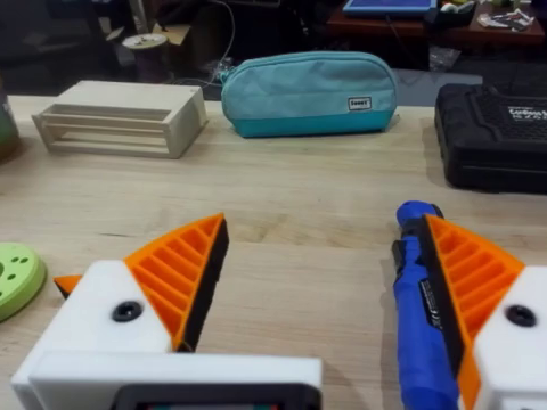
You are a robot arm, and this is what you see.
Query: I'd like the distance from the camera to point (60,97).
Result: 23.2 in
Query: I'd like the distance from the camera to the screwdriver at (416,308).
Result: 11.3 in
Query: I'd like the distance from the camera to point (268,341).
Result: 12.8 in
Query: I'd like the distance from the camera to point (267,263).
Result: 15.4 in
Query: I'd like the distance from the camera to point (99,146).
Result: 22.2 in
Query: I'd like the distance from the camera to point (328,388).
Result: 11.5 in
